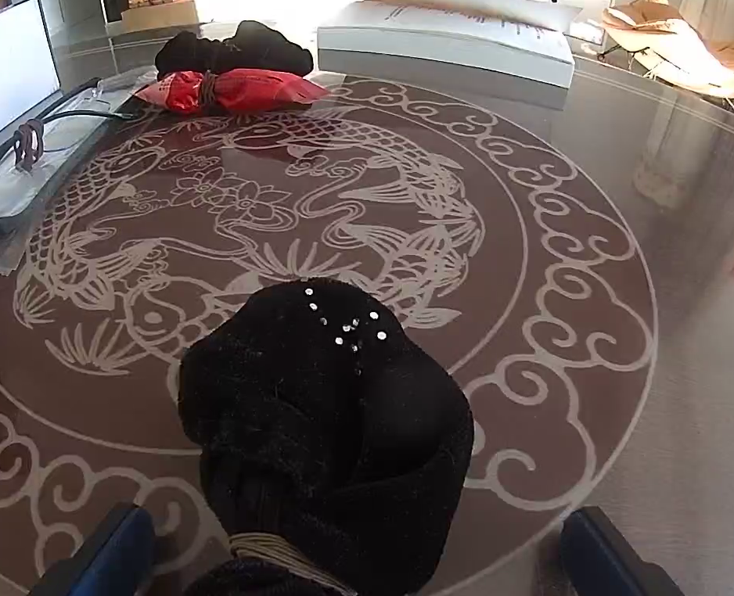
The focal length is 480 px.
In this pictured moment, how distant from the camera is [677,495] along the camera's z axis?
0.366 ft

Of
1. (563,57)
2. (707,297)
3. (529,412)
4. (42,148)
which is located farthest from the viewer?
(563,57)

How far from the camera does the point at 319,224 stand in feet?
0.62

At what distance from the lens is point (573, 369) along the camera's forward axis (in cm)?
14.3

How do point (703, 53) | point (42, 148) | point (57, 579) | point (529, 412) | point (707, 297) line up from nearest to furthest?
point (57, 579)
point (529, 412)
point (707, 297)
point (42, 148)
point (703, 53)

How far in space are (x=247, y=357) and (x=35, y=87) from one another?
0.41 meters

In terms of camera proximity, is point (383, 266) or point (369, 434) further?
point (383, 266)

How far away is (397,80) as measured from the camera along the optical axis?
0.31 meters

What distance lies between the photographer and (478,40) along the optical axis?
33.1 cm

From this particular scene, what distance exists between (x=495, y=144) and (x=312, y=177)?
10.2 centimetres

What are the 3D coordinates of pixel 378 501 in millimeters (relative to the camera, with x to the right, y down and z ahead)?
(2, 36, 81)

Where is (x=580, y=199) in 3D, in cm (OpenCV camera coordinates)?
(10.2, -5.0, 21.3)

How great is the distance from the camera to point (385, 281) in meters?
0.17

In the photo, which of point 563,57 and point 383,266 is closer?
point 383,266

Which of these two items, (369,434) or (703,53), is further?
(703,53)

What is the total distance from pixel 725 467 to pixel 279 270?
0.17 meters

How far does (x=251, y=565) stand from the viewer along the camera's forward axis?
0.07 m

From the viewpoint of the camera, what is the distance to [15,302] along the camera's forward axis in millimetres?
161

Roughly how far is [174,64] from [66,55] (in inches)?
13.85

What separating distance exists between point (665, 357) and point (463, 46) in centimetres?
28.9

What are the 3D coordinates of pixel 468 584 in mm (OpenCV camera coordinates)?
(25, 67, 97)

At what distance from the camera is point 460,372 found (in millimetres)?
141

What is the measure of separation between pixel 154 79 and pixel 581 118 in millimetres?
294
